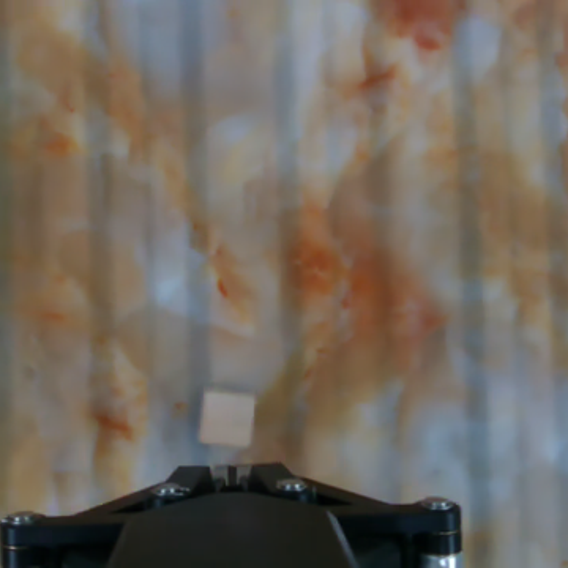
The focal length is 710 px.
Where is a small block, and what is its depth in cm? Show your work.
Location: (231, 407)
Edge pixels: (201, 416), (253, 421)
Size in pixels = sqrt((253 - 201)^2 + (421 - 416)^2) = 52 px
Real size: about 2.2 cm
Depth = focal length * real size / size in pixels = 710 * 2.2 / 52 = 30.0 cm
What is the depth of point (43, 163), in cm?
29.6
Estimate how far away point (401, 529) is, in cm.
12.5
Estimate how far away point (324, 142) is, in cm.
30.9
